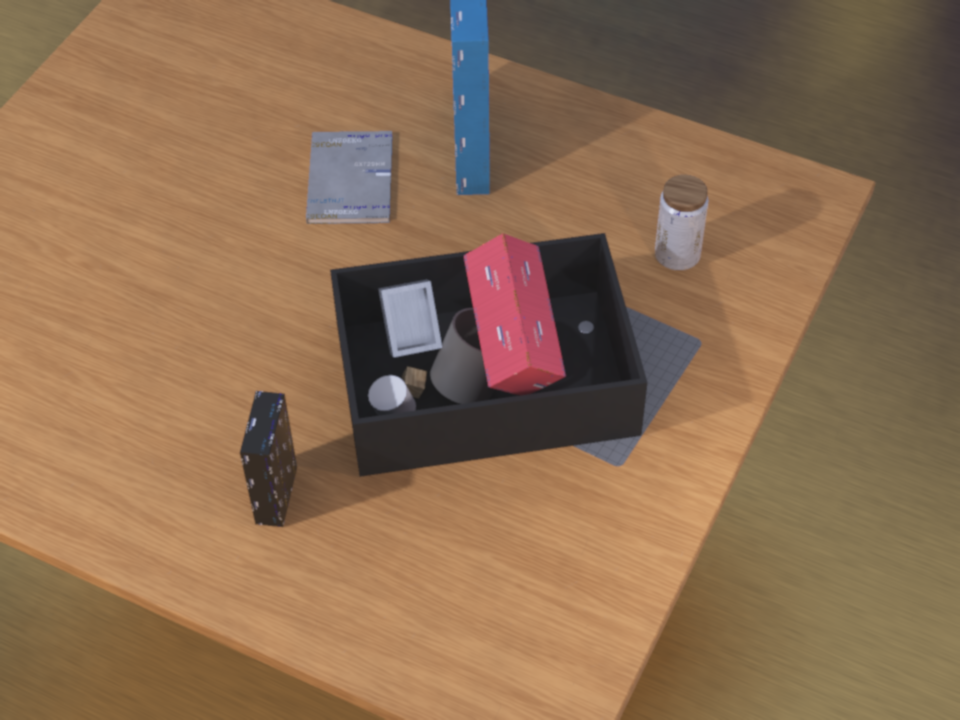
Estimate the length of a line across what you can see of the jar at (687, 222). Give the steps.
Physical size ~ 6.5 cm
Opposite edges: (658, 219), (704, 224)
Apparent size = sqrt((704 - 658)**2 + (224 - 219)**2) = 46 px
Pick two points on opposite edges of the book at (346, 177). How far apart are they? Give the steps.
Physical size ~ 12.2 cm
Opposite edges: (309, 177), (390, 177)
Apparent size = 390 - 309 = 81 px
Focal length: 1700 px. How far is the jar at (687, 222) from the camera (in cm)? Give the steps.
Distance = focal length * physical size / apparent size = 1700 * 6.5 / 46 = 240.2 cm
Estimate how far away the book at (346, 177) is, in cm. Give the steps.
Distance = focal length * physical size / apparent size = 1700 * 12.2 / 81 = 256.0 cm
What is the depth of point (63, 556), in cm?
216.9
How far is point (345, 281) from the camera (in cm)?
231.0
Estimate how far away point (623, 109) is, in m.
2.647
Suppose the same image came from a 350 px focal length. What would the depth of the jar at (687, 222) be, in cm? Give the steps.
Distance = focal length * physical size / apparent size = 350 * 6.5 / 46 = 49.5 cm
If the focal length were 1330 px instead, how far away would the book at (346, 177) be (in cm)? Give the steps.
Distance = focal length * physical size / apparent size = 1330 * 12.2 / 81 = 200.3 cm
